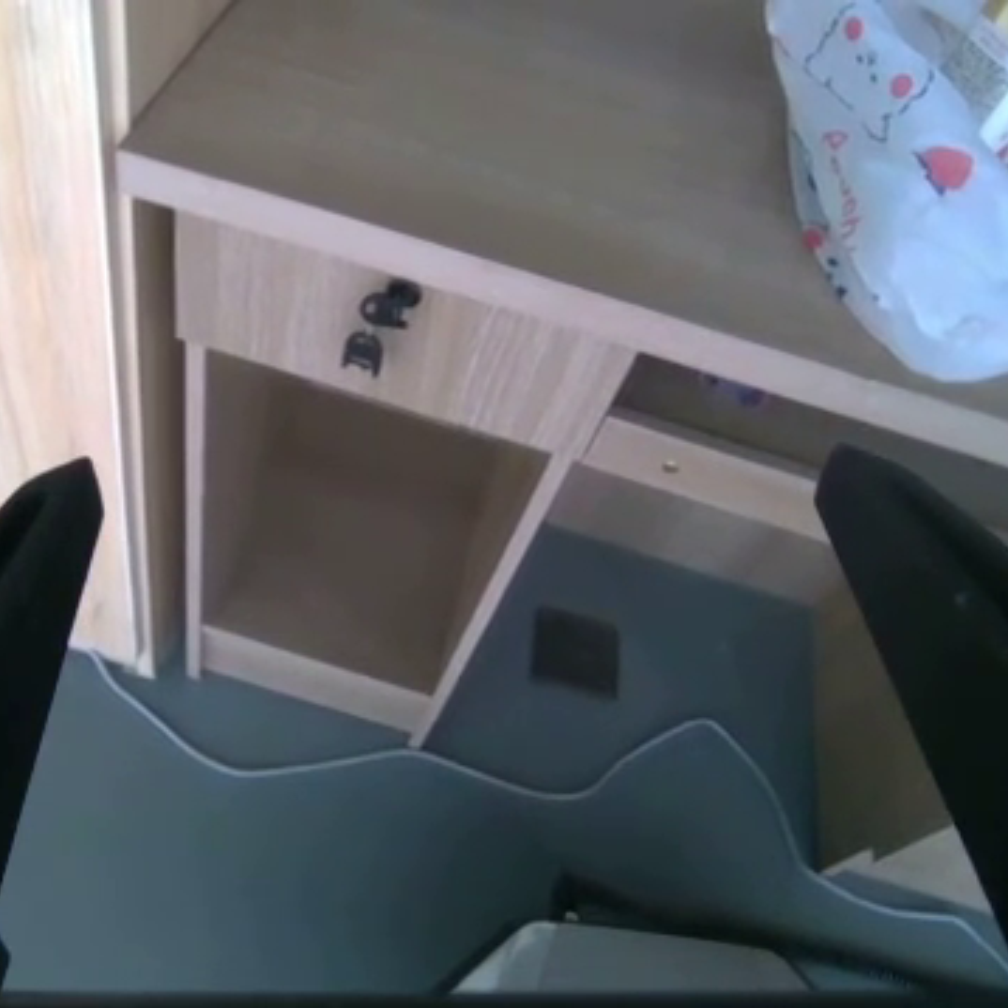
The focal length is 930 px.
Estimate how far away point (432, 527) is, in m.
1.133
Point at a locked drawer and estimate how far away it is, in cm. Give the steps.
Position in the image: (502, 375)
Edges: (179, 274), (606, 407)
Size in the image = sqrt((606 - 179)**2 + (407 - 274)**2) = 447 px
Real size ~ 28.5 cm
Distance = focal length * real size / size in the image = 930 * 28.5 / 447 = 59.3 cm
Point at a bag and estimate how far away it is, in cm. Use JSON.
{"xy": [978, 257], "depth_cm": 48.0}
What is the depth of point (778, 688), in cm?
122.0
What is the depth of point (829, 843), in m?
1.080
